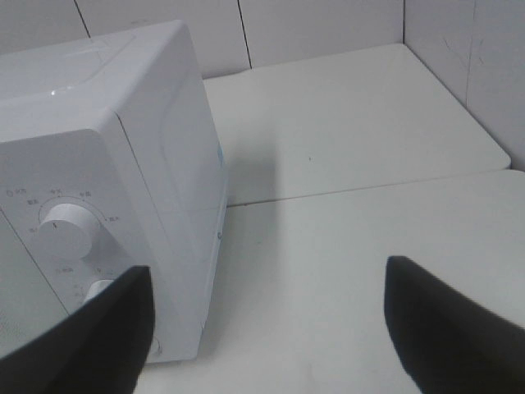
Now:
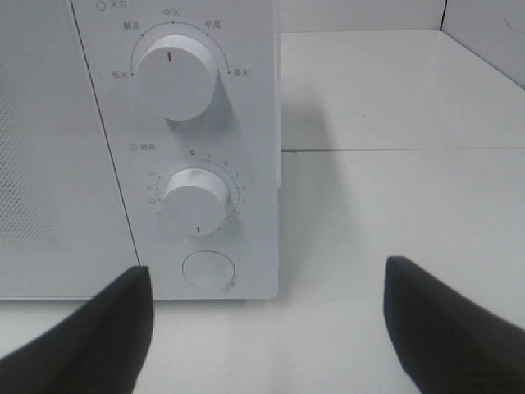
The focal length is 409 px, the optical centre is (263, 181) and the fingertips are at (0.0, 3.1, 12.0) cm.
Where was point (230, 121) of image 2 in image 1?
[118, 248]
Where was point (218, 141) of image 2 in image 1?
[114, 261]
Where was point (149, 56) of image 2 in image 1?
[42, 225]
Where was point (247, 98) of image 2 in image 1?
[122, 231]
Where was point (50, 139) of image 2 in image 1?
out of view
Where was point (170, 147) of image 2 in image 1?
[82, 268]
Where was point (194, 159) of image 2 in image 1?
[101, 274]
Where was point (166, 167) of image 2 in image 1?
[84, 281]
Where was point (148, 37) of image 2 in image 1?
[45, 207]
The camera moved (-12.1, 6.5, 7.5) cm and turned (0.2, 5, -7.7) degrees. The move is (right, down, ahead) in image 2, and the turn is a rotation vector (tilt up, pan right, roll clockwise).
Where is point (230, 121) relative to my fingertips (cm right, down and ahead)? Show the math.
Same point in image 1: (118, 248)
Lens distortion: small
Corrected for the turn = (118, 248) rotated by (-0.2, -5, 7.7) degrees = (68, 229)
Disparity in x = 68 − 230 = -162 px
Pixels from centre = 68 − 263 = -195 px
Depth = (focal length × move right − pixels from centre × move ahead) / disparity = (409 × (-12.1) − (-195) × 7.5) / (-162) = (-4948.9 − (-1462.5)) / (-162) = -3486.4 / (-162) = 21.5 cm
Right of the camera = (x − centre x) × depth / focal length = (230 − 263) × 21.5 / 409 = -1.7 cm
Down from the camera = (y − centre y) × depth / focal length = (121 − 181) × 21.5 / 409 = -3.2 cm
Offset = (right, down, depth) − fingertips = (-1.7, -3.2, 21.5) − (0.0, 3.1, 12.0) = (-1.7, -6.3, 9.5) cm
If I closed now, would that point be between the fingertips? no
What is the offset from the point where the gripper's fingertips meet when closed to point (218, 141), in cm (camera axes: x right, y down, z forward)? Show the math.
Same point in image 1: (114, 261)
Lens distortion: small
Corrected for the turn = (114, 261) rotated by (-0.2, -5, 7.7) degrees = (62, 242)
Disparity in x = 62 − 218 = -156 px
Pixels from centre = 62 − 263 = -201 px
Depth = (focal length × move right − pixels from centre × move ahead) / disparity = (409 × (-12.1) − (-201) × 7.5) / (-156) = (-4948.9 − (-1507.5)) / (-156) = -3441.4 / (-156) = 22.1 cm
Right of the camera = (x − centre x) × depth / focal length = (218 − 263) × 22.1 / 409 = -2.4 cm
Down from the camera = (y − centre y) × depth / focal length = (141 − 181) × 22.1 / 409 = -2.2 cm
Offset = (right, down, depth) − fingertips = (-2.4, -2.2, 22.1) − (0.0, 3.1, 12.0) = (-2.4, -5.3, 10.1) cm
If I closed now, would that point be between the fingertips? no
